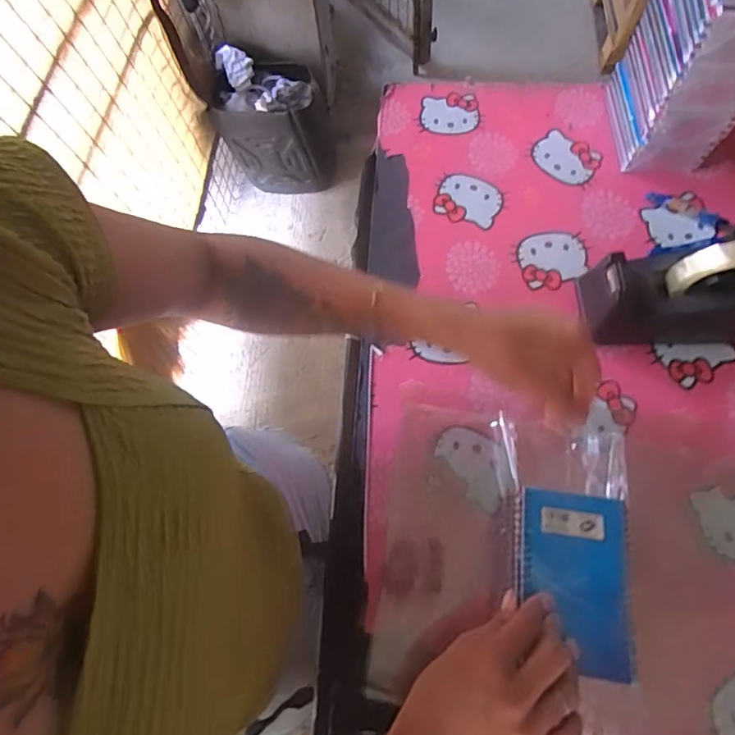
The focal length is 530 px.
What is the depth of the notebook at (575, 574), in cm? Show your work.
Opposite edges: (569, 492), (581, 677)
Actual size ≈ 15.1 cm
Size in pixels = √((581 - 569)² + (677 - 492)²) = 185 px
Depth = focal length × actual size / size in pixels = 530 × 15.1 / 185 = 43.3 cm
